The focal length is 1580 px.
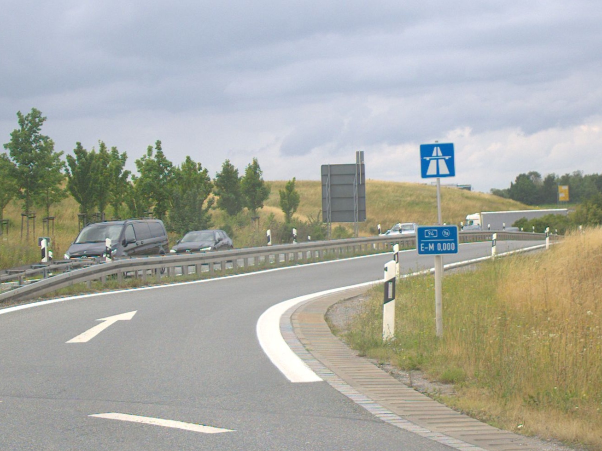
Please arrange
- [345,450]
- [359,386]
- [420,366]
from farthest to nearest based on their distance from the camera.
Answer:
[420,366]
[359,386]
[345,450]

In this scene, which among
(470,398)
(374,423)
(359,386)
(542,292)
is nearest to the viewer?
(374,423)

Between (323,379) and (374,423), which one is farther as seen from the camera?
(323,379)

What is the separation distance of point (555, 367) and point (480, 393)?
656 millimetres

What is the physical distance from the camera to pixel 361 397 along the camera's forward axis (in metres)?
13.1

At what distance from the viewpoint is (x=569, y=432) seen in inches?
412

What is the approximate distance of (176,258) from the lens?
140 feet

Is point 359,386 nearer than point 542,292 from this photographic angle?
Yes

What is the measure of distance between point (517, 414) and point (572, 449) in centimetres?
180

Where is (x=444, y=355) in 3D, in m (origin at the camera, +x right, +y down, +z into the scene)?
(1.39, 1.26, 15.42)

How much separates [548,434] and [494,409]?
1342 mm

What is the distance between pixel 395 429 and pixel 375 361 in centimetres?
523

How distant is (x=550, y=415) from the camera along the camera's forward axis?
38.4 feet

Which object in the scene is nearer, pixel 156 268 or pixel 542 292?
pixel 542 292

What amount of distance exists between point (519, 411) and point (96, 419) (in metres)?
3.17

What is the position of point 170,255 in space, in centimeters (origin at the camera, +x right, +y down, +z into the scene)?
(-385, 86, 4635)

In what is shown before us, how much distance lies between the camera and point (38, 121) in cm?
7621

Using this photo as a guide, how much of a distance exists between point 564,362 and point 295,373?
2.82 metres

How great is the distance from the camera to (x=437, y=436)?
1069 centimetres

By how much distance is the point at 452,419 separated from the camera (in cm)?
1169

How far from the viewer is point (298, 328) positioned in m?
21.6

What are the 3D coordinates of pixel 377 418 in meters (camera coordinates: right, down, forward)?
(0.57, 1.43, 11.75)

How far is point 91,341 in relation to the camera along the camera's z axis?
785 inches
